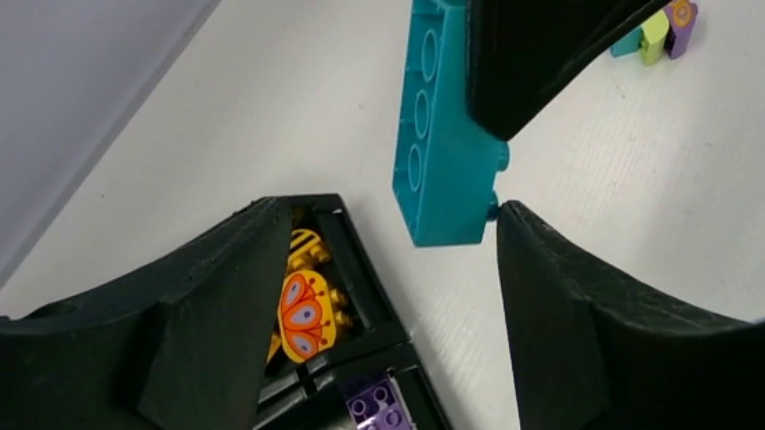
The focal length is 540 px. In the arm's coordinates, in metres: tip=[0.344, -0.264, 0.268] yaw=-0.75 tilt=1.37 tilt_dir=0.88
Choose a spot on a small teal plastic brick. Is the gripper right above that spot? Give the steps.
Small teal plastic brick: at (447, 165)
Where the gripper would land: (392, 215)
Offset right in the image ≈ 0.020 m
Offset up in the image ≈ 0.004 m
Image right, in the arm's axes = (cos(yaw), sin(yaw)) = (cos(-0.75), sin(-0.75)) = (0.732, -0.682)
Image up, in the arm's axes = (-sin(yaw), cos(yaw)) = (0.682, 0.732)
Move = offset right × image right + offset up × image up = 0.020 × (0.732, -0.682) + 0.004 × (0.682, 0.732) = (0.017, -0.011) m
Goal = tip + move = (0.344, -0.264) + (0.017, -0.011) = (0.361, -0.275) m
Distance to move = √(0.017² + (-0.011)²) = 0.02025 m
Lined up (within 0.02 m)? 0.02025 ≥ 0.02, so no
